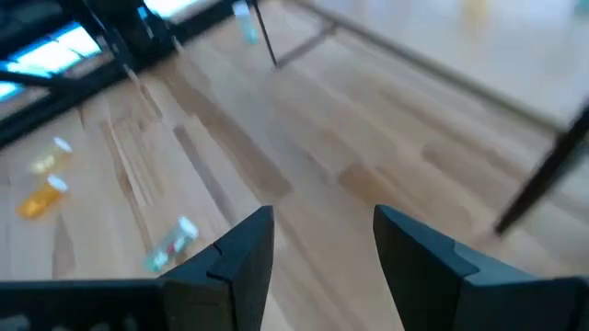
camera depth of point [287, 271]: 30 centimeters
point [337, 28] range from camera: 54 centimeters
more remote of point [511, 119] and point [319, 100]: point [319, 100]
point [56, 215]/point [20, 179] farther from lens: point [20, 179]
